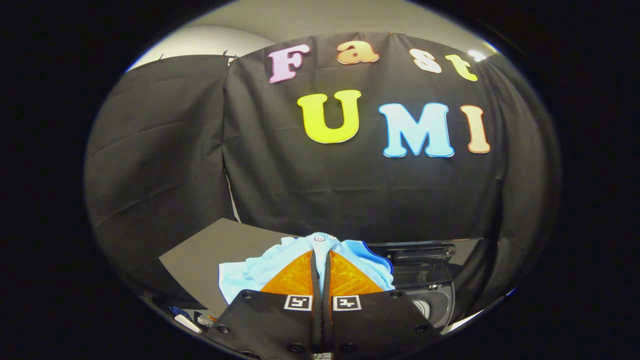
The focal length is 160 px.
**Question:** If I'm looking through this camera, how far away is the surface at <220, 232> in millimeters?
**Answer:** 416

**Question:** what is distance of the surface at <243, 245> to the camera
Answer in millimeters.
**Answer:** 359

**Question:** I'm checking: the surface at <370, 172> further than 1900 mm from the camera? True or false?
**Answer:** false

